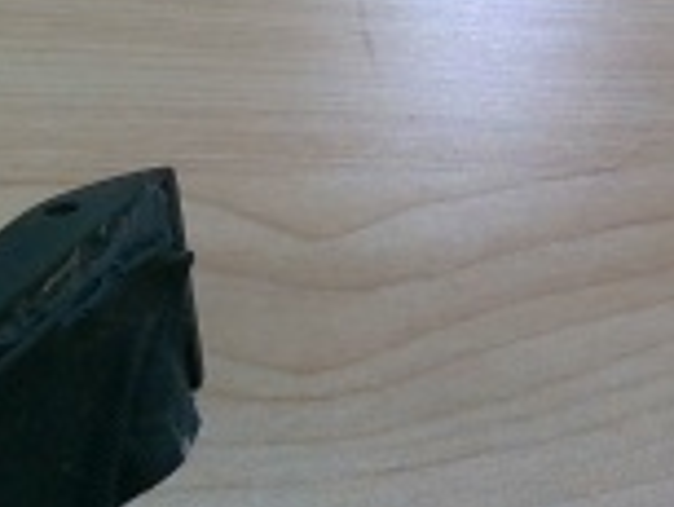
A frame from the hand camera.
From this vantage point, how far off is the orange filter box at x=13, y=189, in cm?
not in the image

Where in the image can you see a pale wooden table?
x=517, y=99

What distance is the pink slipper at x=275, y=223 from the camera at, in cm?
no pink slipper in view

